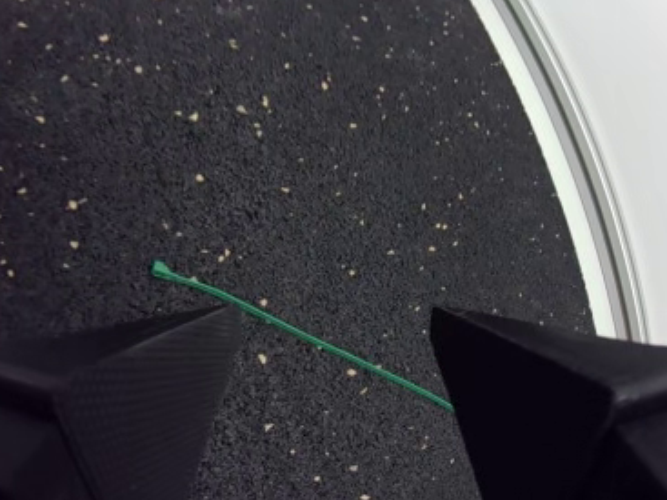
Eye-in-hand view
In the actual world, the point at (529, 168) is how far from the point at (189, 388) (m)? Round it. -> My estimate is 0.40 m.
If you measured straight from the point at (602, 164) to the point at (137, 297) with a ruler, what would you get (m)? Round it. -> Somewhere around 0.52 m.
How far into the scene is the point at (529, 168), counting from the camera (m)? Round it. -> It's about 0.39 m away.
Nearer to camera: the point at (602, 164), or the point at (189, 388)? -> Closer: the point at (189, 388)
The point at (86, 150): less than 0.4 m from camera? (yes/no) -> Yes.
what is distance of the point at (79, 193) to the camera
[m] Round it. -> The point at (79, 193) sits about 0.20 m away.
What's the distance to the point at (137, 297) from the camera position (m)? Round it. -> Estimated at 0.20 m.
